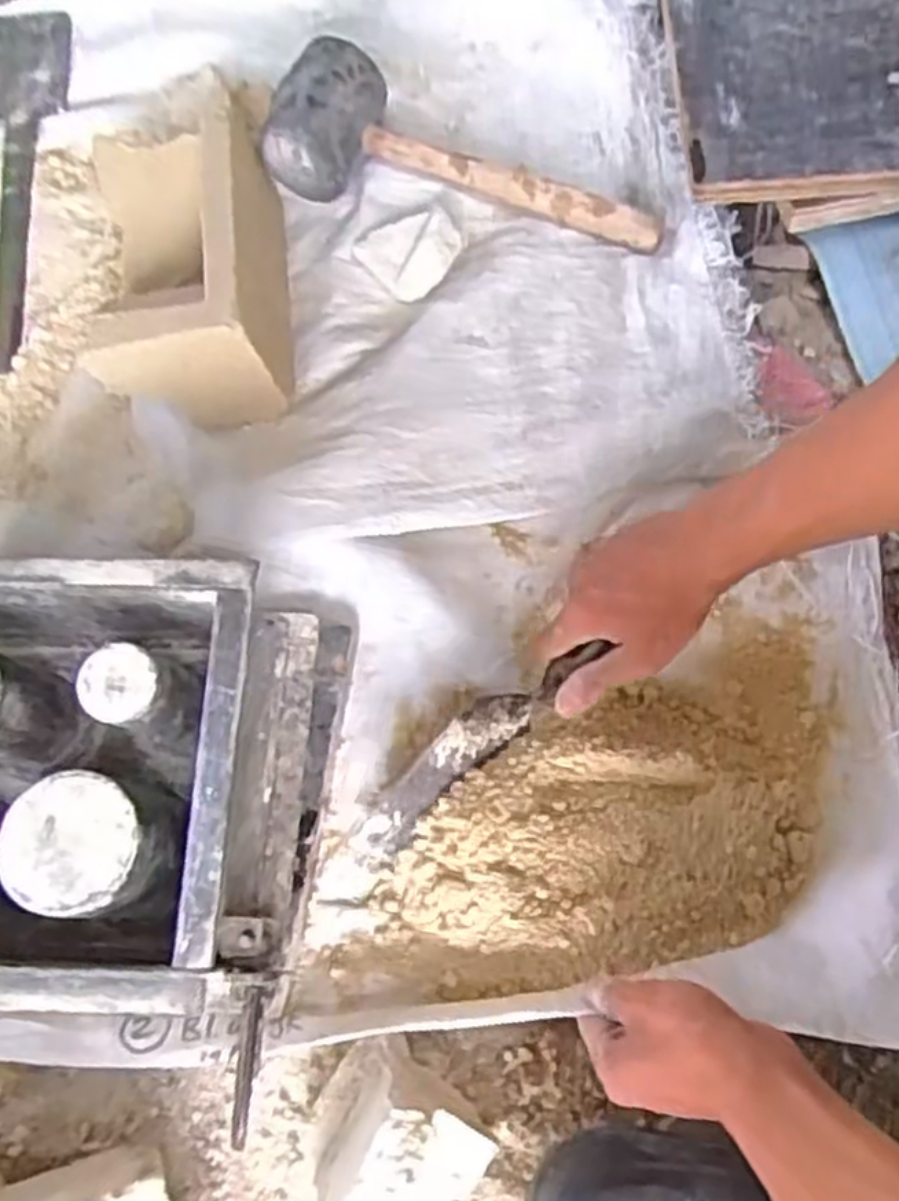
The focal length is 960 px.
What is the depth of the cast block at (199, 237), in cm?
64.4
